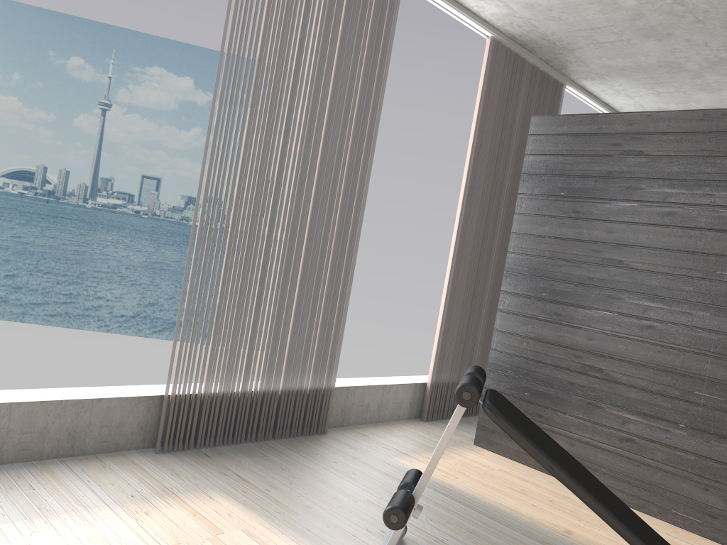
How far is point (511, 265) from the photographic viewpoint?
400cm

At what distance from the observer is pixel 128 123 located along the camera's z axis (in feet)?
100

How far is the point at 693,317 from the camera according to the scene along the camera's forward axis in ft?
10.6

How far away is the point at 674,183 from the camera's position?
3361 mm

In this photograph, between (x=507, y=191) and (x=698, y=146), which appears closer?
(x=698, y=146)

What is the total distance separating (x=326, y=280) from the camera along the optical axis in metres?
3.64

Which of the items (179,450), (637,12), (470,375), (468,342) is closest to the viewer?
(470,375)

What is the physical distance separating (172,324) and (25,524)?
3082cm

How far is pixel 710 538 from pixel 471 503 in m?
1.19

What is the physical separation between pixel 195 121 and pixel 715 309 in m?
30.9

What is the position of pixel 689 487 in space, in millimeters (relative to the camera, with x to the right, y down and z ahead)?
(1640, 1082, 3173)

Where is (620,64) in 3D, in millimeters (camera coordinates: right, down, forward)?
(1867, -1511, 4567)

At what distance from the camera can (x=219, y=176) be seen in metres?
3.01

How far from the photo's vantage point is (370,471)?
3.24m

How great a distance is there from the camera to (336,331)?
3.70 m

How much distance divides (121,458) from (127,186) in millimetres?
30150

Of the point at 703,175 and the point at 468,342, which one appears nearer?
the point at 703,175

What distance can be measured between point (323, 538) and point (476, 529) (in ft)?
2.38

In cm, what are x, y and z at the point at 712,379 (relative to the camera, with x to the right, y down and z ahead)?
(174, 53, 315)

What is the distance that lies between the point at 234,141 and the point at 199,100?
99.3 feet

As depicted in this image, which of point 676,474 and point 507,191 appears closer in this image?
point 676,474

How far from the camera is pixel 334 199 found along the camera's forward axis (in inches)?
140

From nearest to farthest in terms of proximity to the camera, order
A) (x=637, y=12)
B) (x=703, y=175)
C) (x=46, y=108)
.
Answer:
(x=703, y=175) < (x=637, y=12) < (x=46, y=108)
